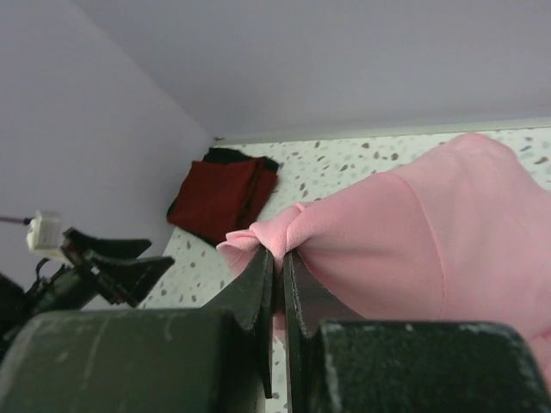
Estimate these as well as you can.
How far away from the viewer does the point at [325, 274] sit? Round it.
Answer: Its depth is about 15 cm.
Who's farther from the camera here, the point at [77, 267] or the point at [404, 311]?
Answer: The point at [77, 267] sits farther back.
What's the camera's distance to the point at [171, 112]? Round it.
Answer: Depth: 98 cm.
Which lies at the greater depth: the point at [170, 126] or the point at [404, 239]?
Answer: That's the point at [170, 126].
